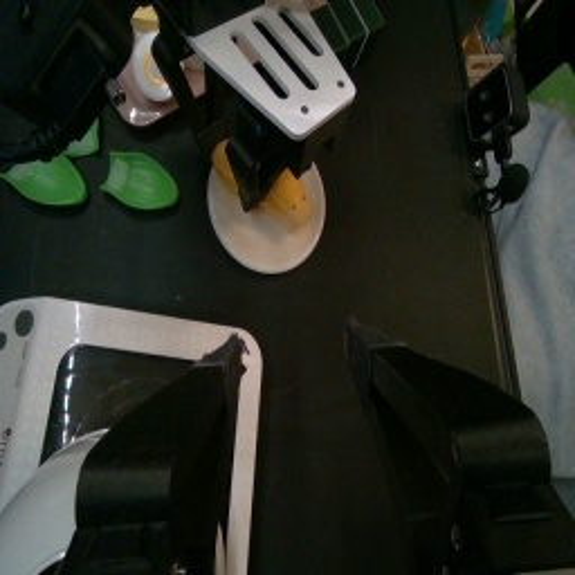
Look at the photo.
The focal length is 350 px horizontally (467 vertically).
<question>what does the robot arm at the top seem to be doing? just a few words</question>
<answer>handling corn on a plate</answer>
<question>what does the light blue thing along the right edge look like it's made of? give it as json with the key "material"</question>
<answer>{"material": "fabric"}</answer>
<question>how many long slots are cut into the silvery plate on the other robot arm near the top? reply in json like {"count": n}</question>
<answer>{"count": 3}</answer>
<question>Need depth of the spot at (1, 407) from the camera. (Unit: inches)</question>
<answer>10.5 inches.</answer>
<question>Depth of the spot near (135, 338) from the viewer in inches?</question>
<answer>11.5 inches.</answer>
